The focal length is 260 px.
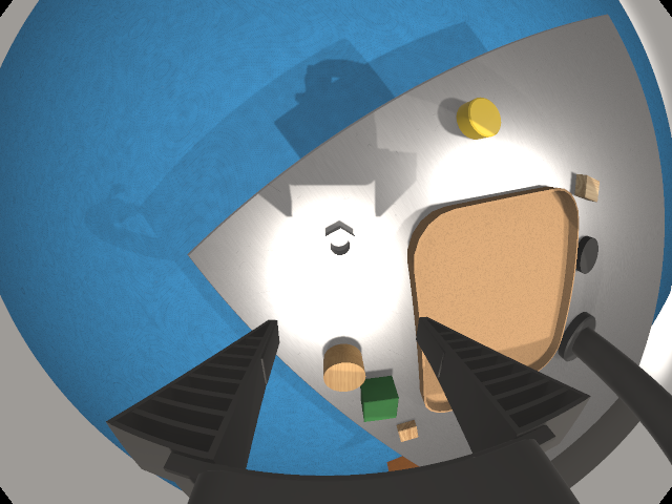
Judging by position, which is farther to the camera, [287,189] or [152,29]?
[152,29]

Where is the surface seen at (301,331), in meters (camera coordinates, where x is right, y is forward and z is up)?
(-0.035, 0.252, -0.081)

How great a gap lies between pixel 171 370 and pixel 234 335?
2.240 ft

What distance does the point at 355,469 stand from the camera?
180.7cm

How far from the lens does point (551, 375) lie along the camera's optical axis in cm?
31.0

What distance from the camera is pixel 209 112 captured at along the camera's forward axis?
98.0 centimetres

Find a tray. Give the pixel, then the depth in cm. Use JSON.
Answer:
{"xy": [496, 275], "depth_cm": 24.0}

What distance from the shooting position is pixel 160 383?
4.717 feet

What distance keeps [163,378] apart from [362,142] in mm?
2056

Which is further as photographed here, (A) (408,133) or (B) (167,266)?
(B) (167,266)

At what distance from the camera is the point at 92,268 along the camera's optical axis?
3.824 ft

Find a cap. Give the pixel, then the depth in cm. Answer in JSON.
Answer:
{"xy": [587, 254], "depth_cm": 22.9}

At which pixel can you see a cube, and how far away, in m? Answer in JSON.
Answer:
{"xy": [379, 398], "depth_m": 0.241}

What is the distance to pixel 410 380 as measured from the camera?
279 mm

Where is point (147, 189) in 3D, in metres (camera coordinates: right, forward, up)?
(-0.994, 1.061, 0.329)

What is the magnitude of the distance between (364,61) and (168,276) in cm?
149.1

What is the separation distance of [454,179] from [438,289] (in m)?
0.109

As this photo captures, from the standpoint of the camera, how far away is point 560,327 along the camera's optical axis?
0.261 meters

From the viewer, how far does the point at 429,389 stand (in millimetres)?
283

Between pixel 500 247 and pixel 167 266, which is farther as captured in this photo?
pixel 167 266

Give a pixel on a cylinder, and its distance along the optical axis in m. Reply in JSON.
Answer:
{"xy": [343, 368], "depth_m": 0.230}

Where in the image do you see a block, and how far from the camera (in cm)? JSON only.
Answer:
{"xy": [407, 431], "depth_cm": 29.2}
